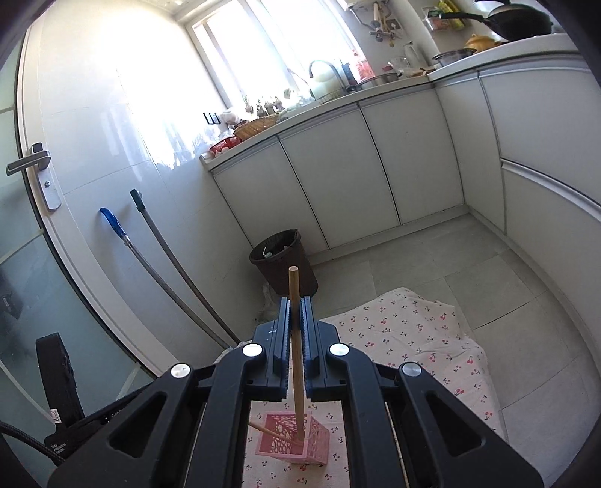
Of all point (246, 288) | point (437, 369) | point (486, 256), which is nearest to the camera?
point (437, 369)

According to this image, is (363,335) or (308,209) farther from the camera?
(308,209)

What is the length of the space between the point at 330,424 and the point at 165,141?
1148 mm

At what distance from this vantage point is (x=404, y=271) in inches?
37.79

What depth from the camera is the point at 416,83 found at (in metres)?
0.75

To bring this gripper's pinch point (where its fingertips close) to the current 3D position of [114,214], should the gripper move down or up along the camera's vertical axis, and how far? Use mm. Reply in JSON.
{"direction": "up", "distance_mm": 133}

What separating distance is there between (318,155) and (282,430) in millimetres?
1035

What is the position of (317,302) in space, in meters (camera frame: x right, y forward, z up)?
(0.098, 1.065, -0.256)

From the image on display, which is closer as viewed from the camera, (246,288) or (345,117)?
(345,117)

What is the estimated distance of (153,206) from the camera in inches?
28.24

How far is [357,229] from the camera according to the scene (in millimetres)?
1179

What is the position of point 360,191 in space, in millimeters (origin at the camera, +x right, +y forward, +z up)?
(310, 1075, 274)

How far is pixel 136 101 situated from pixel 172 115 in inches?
9.61

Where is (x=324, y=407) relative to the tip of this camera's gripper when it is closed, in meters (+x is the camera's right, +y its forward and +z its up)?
(0.051, 0.223, -0.259)

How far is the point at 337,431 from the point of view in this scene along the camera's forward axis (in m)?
0.30

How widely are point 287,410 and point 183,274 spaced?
50.2 cm

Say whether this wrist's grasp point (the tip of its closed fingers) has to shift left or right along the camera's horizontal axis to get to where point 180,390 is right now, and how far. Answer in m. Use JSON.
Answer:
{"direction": "left", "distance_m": 0.035}

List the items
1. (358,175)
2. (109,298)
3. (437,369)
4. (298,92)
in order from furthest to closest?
(298,92) > (358,175) > (109,298) > (437,369)

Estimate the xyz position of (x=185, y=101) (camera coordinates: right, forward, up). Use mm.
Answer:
(-648, 1039, 857)

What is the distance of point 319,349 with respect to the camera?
7.9 centimetres

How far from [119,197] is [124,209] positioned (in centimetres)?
4.6

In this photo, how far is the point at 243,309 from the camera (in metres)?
1.04

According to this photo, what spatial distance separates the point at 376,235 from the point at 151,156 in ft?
3.75

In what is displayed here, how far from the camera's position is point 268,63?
132.0 cm

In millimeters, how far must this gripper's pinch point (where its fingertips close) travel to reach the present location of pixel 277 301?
983

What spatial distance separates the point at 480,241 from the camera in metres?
0.83

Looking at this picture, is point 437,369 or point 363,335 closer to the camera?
point 437,369
